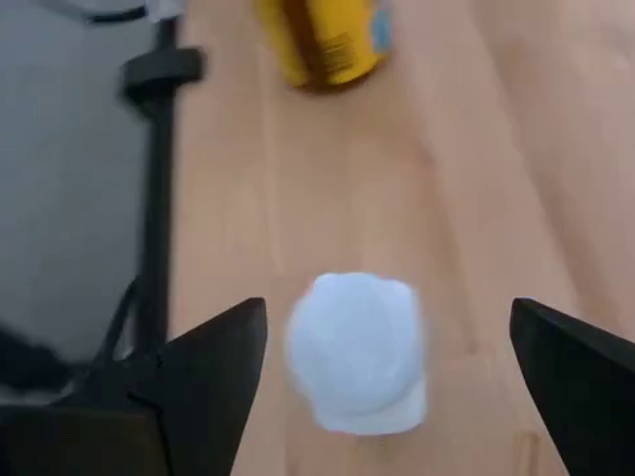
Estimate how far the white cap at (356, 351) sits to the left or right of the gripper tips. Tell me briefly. Taken left-right from the claw, the white cap at (356, 351) is located 0.9 cm left.
